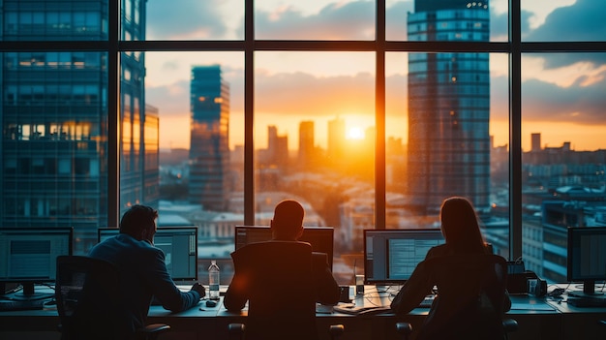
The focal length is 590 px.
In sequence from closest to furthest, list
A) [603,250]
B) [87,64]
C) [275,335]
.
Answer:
1. [275,335]
2. [603,250]
3. [87,64]

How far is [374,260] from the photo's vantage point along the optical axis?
4137 mm

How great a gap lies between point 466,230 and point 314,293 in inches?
35.1

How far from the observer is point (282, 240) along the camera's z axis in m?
3.15

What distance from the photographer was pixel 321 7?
15.9ft

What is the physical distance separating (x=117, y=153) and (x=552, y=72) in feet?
12.1

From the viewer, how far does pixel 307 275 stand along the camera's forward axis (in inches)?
115

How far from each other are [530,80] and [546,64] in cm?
20

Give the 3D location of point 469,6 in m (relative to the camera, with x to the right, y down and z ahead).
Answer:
(1.40, -1.38, 4.92)

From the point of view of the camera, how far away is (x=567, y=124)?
496 cm

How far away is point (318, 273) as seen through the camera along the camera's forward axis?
3.10 meters

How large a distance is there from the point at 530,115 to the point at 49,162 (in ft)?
13.2

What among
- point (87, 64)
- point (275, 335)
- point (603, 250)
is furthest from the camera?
point (87, 64)

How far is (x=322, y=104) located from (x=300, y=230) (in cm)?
189

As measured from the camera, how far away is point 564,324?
381cm

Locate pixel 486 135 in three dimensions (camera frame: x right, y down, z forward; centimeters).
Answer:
(154, -29, 490)

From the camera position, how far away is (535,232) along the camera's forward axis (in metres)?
4.87

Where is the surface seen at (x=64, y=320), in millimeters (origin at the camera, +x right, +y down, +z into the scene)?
(-1225, 770, 3004)

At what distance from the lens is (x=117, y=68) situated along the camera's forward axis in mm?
4832

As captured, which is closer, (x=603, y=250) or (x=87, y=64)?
(x=603, y=250)

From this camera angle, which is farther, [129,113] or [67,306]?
[129,113]

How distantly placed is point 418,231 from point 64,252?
2488 mm

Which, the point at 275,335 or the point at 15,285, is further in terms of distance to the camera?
the point at 15,285
